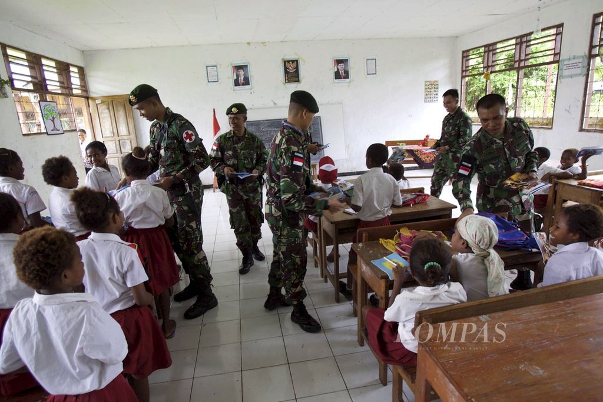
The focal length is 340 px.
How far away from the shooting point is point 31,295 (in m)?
1.52

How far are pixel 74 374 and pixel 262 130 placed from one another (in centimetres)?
696

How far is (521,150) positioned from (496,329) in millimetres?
1816

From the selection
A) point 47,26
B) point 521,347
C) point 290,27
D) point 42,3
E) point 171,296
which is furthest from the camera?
point 290,27

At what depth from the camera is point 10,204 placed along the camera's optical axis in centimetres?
156

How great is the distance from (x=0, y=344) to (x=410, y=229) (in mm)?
2271

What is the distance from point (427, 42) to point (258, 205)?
688 cm

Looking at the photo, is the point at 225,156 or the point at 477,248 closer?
the point at 477,248

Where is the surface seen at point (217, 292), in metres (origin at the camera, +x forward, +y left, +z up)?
(3.07, 0.77, -0.84)

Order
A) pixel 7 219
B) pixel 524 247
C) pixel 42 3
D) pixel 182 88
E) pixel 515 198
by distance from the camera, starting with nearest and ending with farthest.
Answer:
pixel 7 219, pixel 524 247, pixel 515 198, pixel 42 3, pixel 182 88

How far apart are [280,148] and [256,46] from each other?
616cm

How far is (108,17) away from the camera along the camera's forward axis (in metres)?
4.85

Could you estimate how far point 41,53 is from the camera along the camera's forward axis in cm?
552

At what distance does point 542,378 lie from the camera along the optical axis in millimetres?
928

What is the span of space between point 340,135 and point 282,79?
1.87 metres

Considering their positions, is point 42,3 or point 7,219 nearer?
point 7,219

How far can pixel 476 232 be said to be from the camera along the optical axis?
1.54m

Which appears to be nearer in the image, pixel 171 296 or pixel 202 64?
pixel 171 296

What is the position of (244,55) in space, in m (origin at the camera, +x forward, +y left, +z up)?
(7.38, 1.25, 3.19)

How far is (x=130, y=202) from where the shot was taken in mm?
2154

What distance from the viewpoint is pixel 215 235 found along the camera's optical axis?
4645mm

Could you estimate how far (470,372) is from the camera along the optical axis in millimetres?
964

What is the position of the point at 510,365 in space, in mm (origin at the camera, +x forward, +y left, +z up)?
(979, -608, -480)
